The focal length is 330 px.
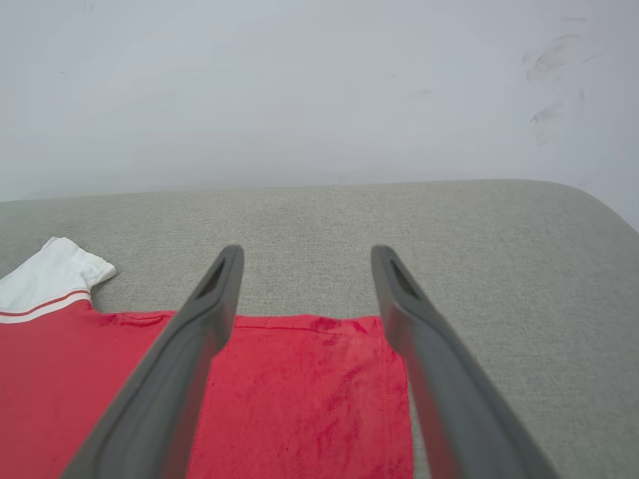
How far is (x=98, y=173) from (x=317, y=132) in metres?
0.50

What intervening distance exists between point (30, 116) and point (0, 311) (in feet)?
1.72

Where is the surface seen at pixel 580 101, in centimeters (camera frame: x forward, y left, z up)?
(53.6, -42.8, 22.7)

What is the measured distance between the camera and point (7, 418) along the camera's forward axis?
0.22 meters

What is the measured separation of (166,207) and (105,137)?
0.33m

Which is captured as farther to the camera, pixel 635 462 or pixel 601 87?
pixel 601 87

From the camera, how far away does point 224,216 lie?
1.346 feet

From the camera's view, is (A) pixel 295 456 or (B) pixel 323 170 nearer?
(A) pixel 295 456

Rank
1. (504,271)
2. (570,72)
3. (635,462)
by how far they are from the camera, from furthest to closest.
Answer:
(570,72), (504,271), (635,462)

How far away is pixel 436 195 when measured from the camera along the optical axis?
42.4 cm

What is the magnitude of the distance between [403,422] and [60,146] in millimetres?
814

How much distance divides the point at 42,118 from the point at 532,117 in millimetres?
928

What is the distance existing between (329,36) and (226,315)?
1.772 feet

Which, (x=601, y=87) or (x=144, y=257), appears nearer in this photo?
(x=144, y=257)

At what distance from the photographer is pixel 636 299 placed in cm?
28.0

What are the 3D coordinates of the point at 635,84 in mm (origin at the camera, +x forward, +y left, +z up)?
(512, -504, 248)

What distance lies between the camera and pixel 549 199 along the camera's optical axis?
0.41 meters

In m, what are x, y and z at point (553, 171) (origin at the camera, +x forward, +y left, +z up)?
(0.616, -0.436, 0.128)

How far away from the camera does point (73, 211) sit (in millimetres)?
465

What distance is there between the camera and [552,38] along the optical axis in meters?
0.48

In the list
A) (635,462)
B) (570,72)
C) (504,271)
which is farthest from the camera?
(570,72)

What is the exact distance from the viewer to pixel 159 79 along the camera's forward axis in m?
0.55

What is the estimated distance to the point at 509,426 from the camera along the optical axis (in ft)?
0.20
